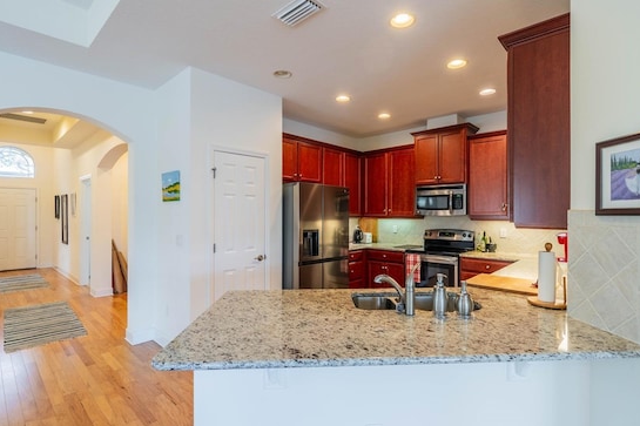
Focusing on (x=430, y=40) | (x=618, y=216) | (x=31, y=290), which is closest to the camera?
(x=618, y=216)

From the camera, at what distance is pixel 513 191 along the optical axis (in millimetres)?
1692

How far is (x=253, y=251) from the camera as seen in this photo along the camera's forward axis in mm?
3480

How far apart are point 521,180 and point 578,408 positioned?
3.45 feet

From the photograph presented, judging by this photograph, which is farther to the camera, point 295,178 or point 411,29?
point 295,178

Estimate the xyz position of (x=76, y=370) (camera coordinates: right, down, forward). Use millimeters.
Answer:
(-2116, 1374, 3036)

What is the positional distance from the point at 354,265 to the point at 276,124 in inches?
88.0

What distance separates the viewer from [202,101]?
309 cm

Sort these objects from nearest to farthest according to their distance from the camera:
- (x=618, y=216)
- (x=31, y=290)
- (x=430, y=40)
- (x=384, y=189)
(x=618, y=216) < (x=430, y=40) < (x=384, y=189) < (x=31, y=290)

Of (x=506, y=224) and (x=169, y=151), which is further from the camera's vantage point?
(x=506, y=224)

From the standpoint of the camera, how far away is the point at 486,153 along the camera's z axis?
3.98 meters

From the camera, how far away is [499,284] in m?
2.06

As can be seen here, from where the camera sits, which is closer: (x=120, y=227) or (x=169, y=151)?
(x=169, y=151)

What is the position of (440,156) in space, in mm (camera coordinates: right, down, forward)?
(1594, -742, 4324)

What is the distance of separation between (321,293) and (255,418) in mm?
717

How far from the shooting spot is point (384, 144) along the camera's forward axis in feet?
17.8

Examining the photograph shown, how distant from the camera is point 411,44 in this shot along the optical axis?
8.12 feet

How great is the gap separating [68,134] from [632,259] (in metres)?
7.22

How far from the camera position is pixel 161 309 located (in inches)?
140

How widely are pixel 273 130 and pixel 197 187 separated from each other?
41.4 inches

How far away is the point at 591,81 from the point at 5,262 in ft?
34.9

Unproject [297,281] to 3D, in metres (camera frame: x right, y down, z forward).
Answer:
(-0.24, 0.75, 3.70)

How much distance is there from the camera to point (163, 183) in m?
3.48
